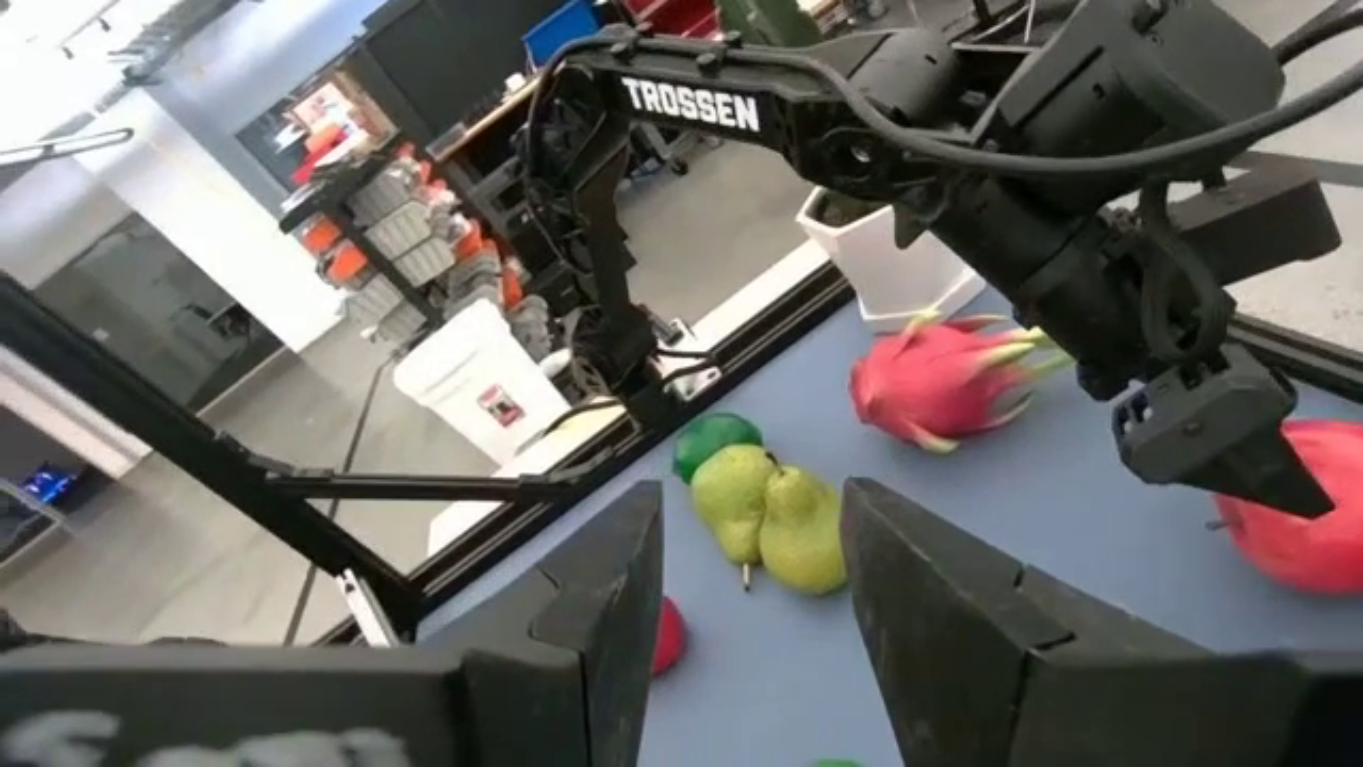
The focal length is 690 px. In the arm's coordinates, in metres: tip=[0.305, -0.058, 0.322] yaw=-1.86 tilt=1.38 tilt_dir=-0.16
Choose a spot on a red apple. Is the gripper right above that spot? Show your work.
Red apple: at (1304, 552)
Spot straight below the gripper: below the image
Error right in the image ≈ 0.143 m
Error up in the image ≈ 0.144 m
Image right, in the arm's axes = (cos(yaw), sin(yaw)) = (cos(-1.86), sin(-1.86)) = (-0.285, -0.958)
Image up, in the arm's axes = (-sin(yaw), cos(yaw)) = (0.958, -0.285)
Move = error right × image right + error up × image up = 0.143 × (-0.285, -0.958) + 0.144 × (0.958, -0.285) = (0.097, -0.178) m
Target = tip + move = (0.305, -0.058) + (0.097, -0.178) = (0.402, -0.236) m
Distance to move = √(0.097² + (-0.178)²) = 0.203 m
Lined up (within 0.02 m)? 0.203 ≥ 0.02, so no
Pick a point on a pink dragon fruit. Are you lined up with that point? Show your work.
Pink dragon fruit: at (944, 376)
Spot straight below the gripper: below the image
Error right in the image ≈ 0.041 m
Error up in the image ≈ 0.336 m
Image right, in the arm's axes = (cos(yaw), sin(yaw)) = (cos(-1.86), sin(-1.86)) = (-0.285, -0.958)
Image up, in the arm's axes = (-sin(yaw), cos(yaw)) = (0.958, -0.285)
Move = error right × image right + error up × image up = 0.041 × (-0.285, -0.958) + 0.336 × (0.958, -0.285) = (0.310, -0.135) m
Target = tip + move = (0.305, -0.058) + (0.310, -0.135) = (0.615, -0.193) m
Distance to move = √(0.310² + (-0.135)²) = 0.338 m
Lined up (within 0.02 m)? 0.338 ≥ 0.02, so no
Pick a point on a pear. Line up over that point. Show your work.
Pear: at (801, 544)
Spot straight below the gripper: below the image
Error right in the image ≈ -0.095 m
Error up in the image ≈ 0.254 m
Image right, in the arm's axes = (cos(yaw), sin(yaw)) = (cos(-1.86), sin(-1.86)) = (-0.285, -0.958)
Image up, in the arm's axes = (-sin(yaw), cos(yaw)) = (0.958, -0.285)
Move = error right × image right + error up × image up = -0.095 × (-0.285, -0.958) + 0.254 × (0.958, -0.285) = (0.270, 0.019) m
Target = tip + move = (0.305, -0.058) + (0.270, 0.019) = (0.575, -0.039) m
Distance to move = √(0.270² + 0.019²) = 0.271 m
Already lined up (within 0.02 m)? 0.271 ≥ 0.02, so no
